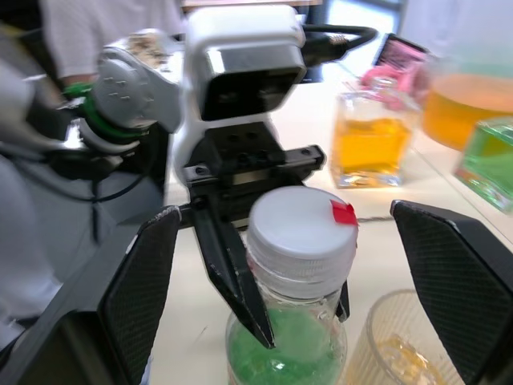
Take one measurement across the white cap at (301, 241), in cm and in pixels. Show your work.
Physical size ≈ 4.0 cm
Edge pixels: (295, 297), (308, 187)
Size in pixels = √((308 - 295)² + (297 - 187)²) = 111 px
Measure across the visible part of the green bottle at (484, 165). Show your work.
Physical size ≈ 10.2 cm
Edge pixels: (484, 120), (484, 198)
Size in pixels = 198 - 120 = 78 px
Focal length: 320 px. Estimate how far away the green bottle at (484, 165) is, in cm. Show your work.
Depth = focal length × physical size / size in pixels = 320 × 10.2 / 78 = 41.8 cm
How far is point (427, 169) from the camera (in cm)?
46.7
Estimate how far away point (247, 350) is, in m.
0.131
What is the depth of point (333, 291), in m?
0.106
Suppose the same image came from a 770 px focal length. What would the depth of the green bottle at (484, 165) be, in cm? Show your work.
Depth = focal length × physical size / size in pixels = 770 × 10.2 / 78 = 100.7 cm
